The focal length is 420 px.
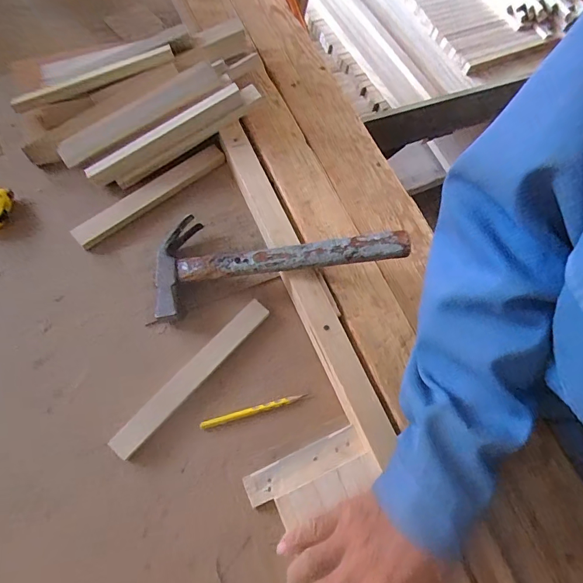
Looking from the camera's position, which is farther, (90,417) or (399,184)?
(399,184)

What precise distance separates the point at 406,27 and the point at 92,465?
131.1cm

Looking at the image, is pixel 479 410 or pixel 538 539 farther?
pixel 538 539

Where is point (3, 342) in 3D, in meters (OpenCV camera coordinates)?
(-0.318, 0.056, 0.460)

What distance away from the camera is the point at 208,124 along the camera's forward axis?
1.715ft

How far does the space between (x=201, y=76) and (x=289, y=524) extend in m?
0.516

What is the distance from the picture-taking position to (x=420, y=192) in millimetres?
1457

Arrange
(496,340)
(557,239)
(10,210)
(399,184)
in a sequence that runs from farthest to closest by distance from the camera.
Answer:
1. (399,184)
2. (10,210)
3. (496,340)
4. (557,239)

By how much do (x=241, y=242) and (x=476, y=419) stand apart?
0.335 meters

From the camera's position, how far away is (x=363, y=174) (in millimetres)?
575

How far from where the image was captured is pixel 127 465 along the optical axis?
1.400ft

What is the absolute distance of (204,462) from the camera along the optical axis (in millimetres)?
444

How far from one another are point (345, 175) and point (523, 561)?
18.66 inches

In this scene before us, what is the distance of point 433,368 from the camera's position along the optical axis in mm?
371

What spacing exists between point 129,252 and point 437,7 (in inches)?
47.66

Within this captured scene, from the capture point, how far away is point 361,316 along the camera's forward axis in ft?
1.579

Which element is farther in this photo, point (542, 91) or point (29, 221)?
point (29, 221)

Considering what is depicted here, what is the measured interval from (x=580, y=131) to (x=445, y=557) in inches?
13.12

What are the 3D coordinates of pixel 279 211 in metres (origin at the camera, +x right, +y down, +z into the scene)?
(-0.015, -0.101, 0.530)

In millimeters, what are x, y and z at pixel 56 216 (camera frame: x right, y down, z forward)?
(-290, -92, 515)

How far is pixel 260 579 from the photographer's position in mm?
405

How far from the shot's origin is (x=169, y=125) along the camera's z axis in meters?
0.494

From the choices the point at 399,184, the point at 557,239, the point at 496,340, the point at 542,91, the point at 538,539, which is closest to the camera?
the point at 542,91
